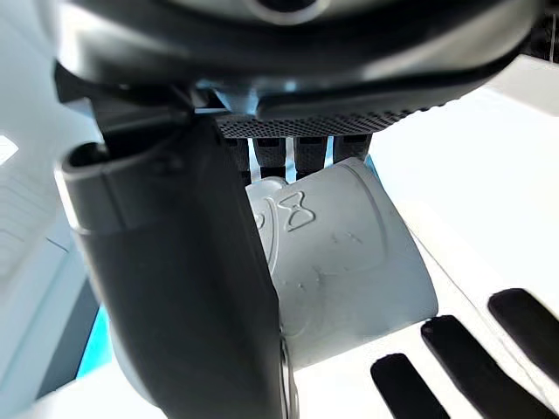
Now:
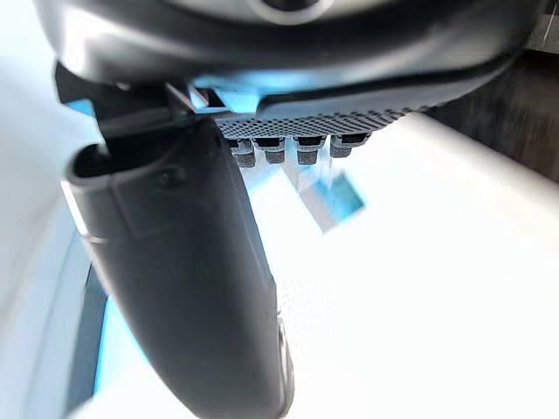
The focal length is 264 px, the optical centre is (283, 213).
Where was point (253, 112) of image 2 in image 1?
on the gripper
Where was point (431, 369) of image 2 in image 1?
[434, 376]
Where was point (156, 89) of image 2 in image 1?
on the gripper
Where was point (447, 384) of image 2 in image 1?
[450, 394]
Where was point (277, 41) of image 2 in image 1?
on the gripper
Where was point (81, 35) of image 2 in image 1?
on the gripper
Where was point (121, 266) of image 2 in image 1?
on the gripper
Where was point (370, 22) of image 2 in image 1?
on the gripper
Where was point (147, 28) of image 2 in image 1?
on the gripper
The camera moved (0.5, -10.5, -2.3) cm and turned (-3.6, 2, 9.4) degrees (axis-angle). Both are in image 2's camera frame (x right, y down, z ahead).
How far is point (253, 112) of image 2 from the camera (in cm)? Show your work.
Match in image 1: it moves with the camera, so can't triangulate
Depth ≈ 6.8 cm
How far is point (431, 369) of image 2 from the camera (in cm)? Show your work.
Match in image 1: (434, 376)
Lens distortion: small
Corrected for the turn = (434, 376) rotated by (3.6, -2, -9.4) degrees = (439, 327)
Parallax in y = 327 − 369 = -42 px
Pixels from centre = 327 − 213 = 114 px
Depth = (focal length × move down − pixels from centre × move ahead) / parallax = (264 × (-10.5) − 114 × (-2.3)) / (-42) = (-2772 − (-262.2)) / (-42) = -2509.8 / (-42) = 59.8 cm
